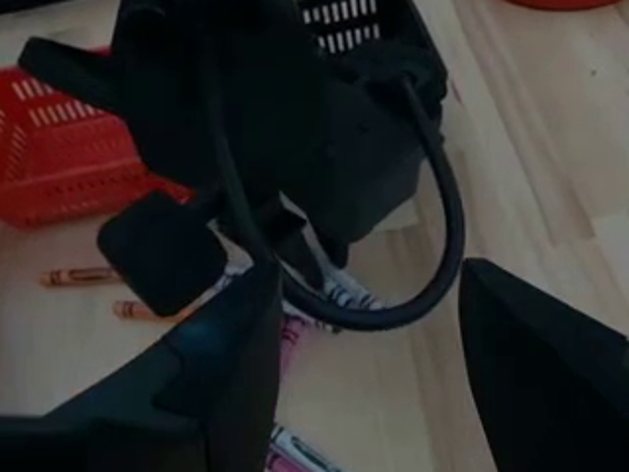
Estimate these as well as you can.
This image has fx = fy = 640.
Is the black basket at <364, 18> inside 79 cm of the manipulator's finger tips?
yes

